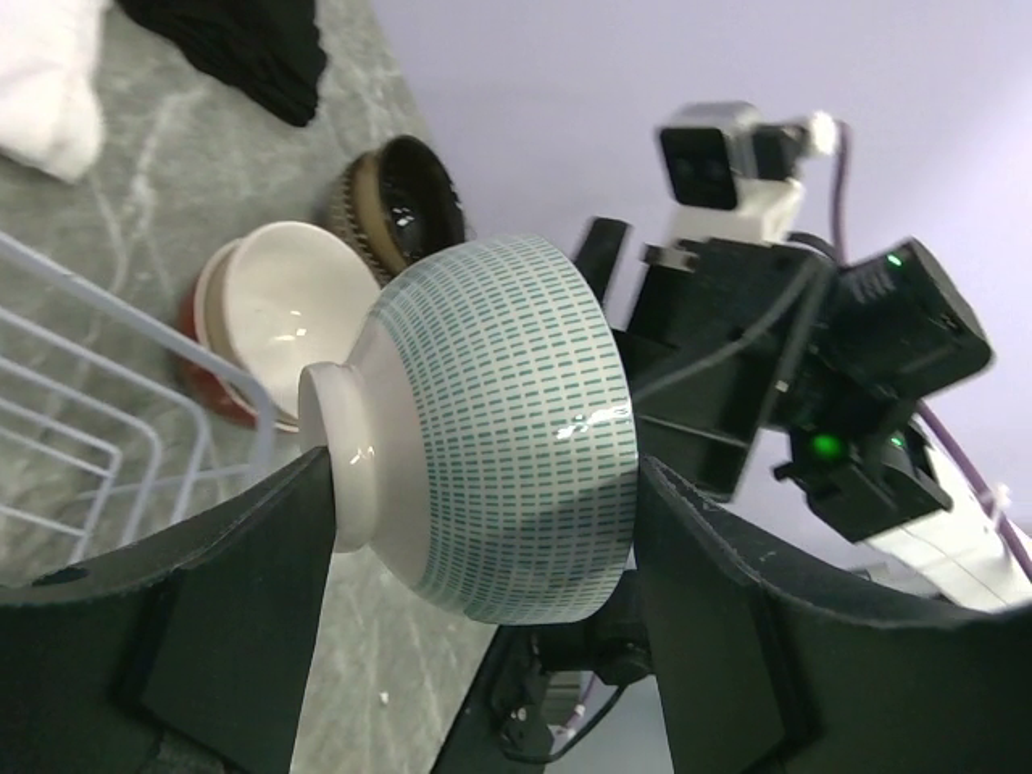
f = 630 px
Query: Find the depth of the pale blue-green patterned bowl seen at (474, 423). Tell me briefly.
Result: 13.0 centimeters or so.
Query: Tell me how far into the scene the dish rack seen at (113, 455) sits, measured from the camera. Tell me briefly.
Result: It's about 32.0 centimeters away.
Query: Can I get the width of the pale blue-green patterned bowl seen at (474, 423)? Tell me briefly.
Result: Best guess: 6.6 centimeters.
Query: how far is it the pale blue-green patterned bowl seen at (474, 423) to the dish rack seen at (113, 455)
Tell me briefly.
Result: Somewhere around 27.5 centimeters.
